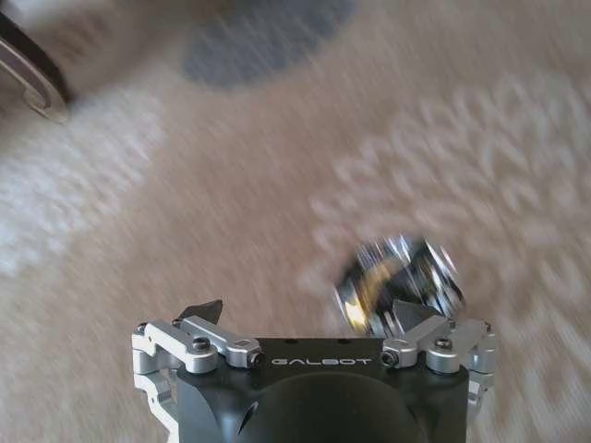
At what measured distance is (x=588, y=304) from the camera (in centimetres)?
26.9

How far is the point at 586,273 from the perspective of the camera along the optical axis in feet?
0.92

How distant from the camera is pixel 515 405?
0.25 meters

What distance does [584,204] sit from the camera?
0.31 m

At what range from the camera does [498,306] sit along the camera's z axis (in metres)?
0.29

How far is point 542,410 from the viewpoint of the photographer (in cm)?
24.1

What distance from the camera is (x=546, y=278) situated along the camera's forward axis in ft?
0.94

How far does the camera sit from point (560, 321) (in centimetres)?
26.7

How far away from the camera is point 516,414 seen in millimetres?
244
